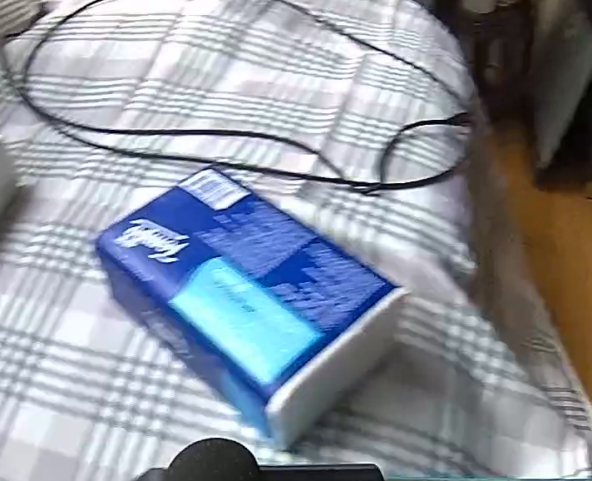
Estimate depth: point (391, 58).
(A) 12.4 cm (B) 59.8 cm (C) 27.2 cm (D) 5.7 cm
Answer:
(B) 59.8 cm
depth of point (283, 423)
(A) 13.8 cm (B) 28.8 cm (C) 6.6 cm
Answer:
(B) 28.8 cm
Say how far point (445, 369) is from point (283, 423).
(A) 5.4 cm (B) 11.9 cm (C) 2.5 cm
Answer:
(B) 11.9 cm
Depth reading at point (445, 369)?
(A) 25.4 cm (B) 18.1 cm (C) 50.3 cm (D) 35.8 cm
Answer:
(D) 35.8 cm
